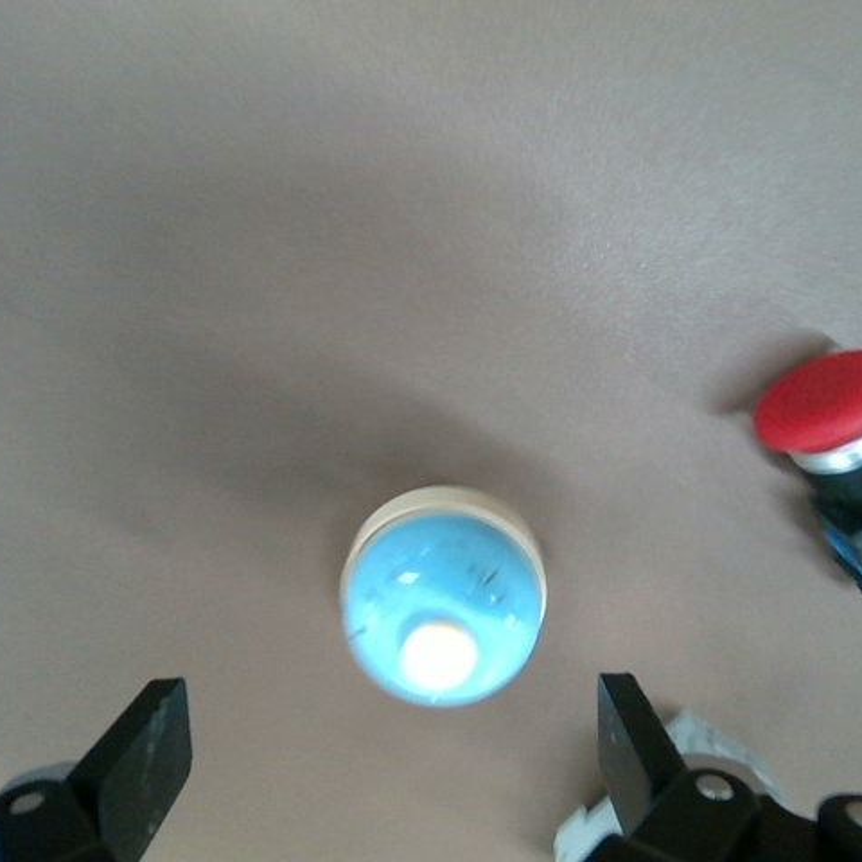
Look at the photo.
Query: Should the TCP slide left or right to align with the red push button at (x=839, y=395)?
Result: It's right for the red push button at (x=839, y=395).
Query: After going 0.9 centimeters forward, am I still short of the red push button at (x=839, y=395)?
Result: yes
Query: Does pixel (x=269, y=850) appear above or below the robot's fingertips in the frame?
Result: In the frame, pixel (x=269, y=850) is below the robot's fingertips.
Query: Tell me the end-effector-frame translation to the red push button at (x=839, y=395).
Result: It's 11.4 centimeters right, 6.7 centimeters up and 2.1 centimeters forward.
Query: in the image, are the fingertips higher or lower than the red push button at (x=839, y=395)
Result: In the image, the fingertips appear lower than the red push button at (x=839, y=395).
